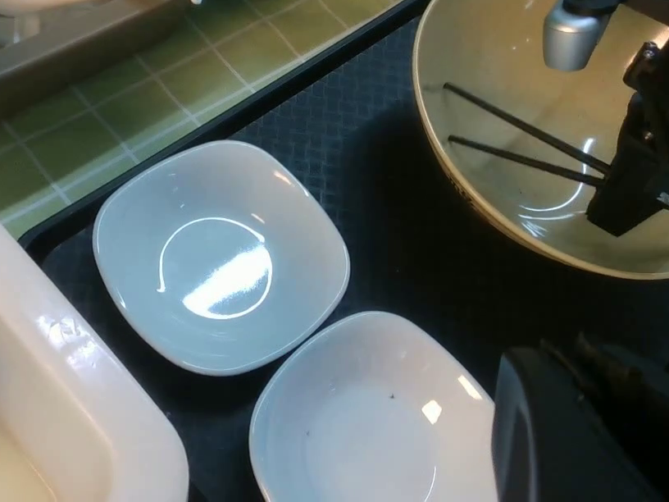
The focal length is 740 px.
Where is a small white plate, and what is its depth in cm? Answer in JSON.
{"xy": [222, 254], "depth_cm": 41.6}
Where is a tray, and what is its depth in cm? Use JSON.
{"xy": [332, 119], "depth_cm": 48.6}
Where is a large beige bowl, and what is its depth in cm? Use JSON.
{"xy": [477, 45], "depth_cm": 48.2}
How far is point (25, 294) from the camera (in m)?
0.25
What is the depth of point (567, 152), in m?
0.46
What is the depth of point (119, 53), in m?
0.46
